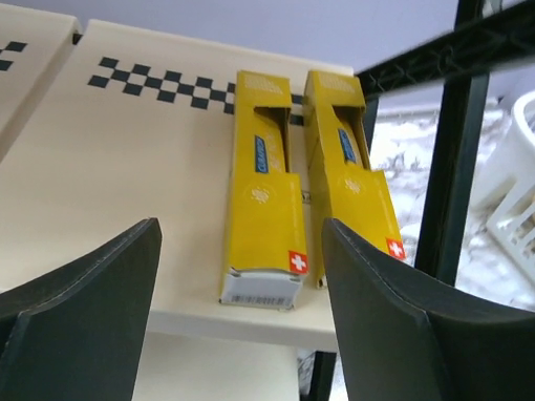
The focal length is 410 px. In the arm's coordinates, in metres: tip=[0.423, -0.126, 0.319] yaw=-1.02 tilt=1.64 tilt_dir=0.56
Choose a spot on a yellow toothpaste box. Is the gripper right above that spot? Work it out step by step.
Yellow toothpaste box: at (266, 253)
Going straight down, the gripper lands at: (218, 294)
Offset right in the picture ≈ 0.018 m
Offset up in the picture ≈ 0.012 m
Picture right, in the arm's axes = (cos(yaw), sin(yaw)) = (cos(-1.02), sin(-1.02)) = (0.523, -0.852)
Picture up, in the arm's axes = (-sin(yaw), cos(yaw)) = (0.852, 0.523)
Move = offset right × picture right + offset up × picture up = 0.018 × (0.523, -0.852) + 0.012 × (0.852, 0.523) = (0.020, -0.009) m
Goal = tip + move = (0.423, -0.126) + (0.020, -0.009) = (0.443, -0.135) m
Length of the move = √(0.020² + (-0.009)²) = 0.022 m
Lined up (within 0.02 m)? 0.022 ≥ 0.02, so no
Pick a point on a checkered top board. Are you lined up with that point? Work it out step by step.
Checkered top board: at (112, 151)
Going straight down, the gripper lands at: (218, 294)
Offset right in the picture ≈ -0.069 m
Offset up in the picture ≈ 0.095 m
Picture right, in the arm's axes = (cos(yaw), sin(yaw)) = (cos(-1.02), sin(-1.02)) = (0.523, -0.852)
Picture up, in the arm's axes = (-sin(yaw), cos(yaw)) = (0.852, 0.523)
Move = offset right × picture right + offset up × picture up = -0.069 × (0.523, -0.852) + 0.095 × (0.852, 0.523) = (0.045, 0.108) m
Goal = tip + move = (0.423, -0.126) + (0.045, 0.108) = (0.468, -0.018) m
Length of the move = √(0.045² + 0.108²) = 0.117 m
Lined up (within 0.02 m)? 0.117 ≥ 0.02, so no
